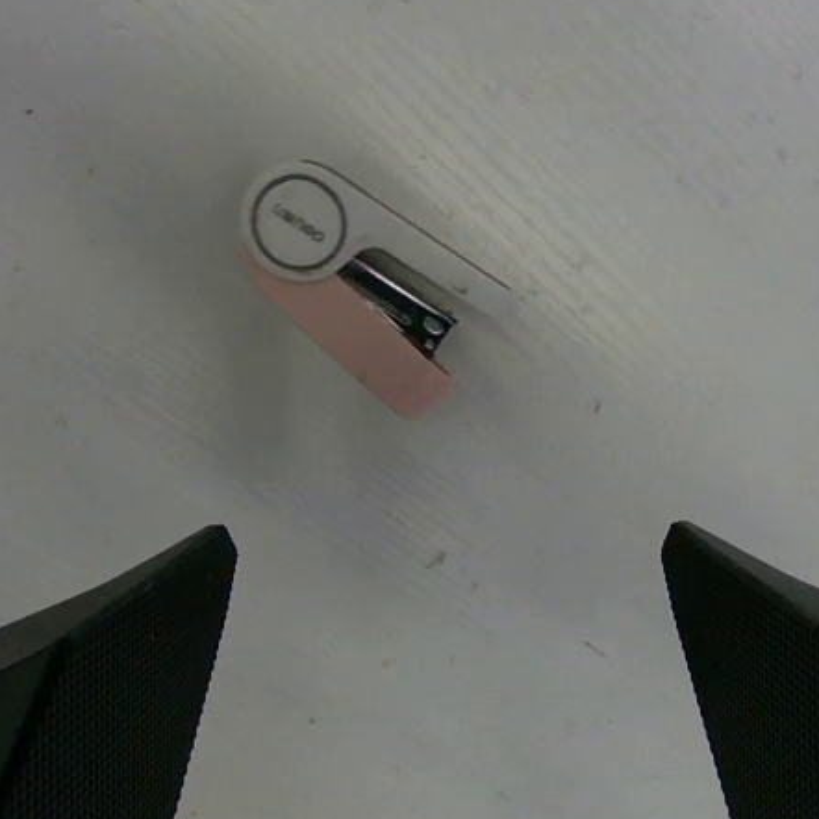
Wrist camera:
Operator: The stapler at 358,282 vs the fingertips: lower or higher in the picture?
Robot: Higher
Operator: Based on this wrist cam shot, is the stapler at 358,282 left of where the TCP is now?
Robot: Yep
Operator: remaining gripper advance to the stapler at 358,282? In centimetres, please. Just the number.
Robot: 5.5
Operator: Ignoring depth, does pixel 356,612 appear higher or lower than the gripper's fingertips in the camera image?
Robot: Lower
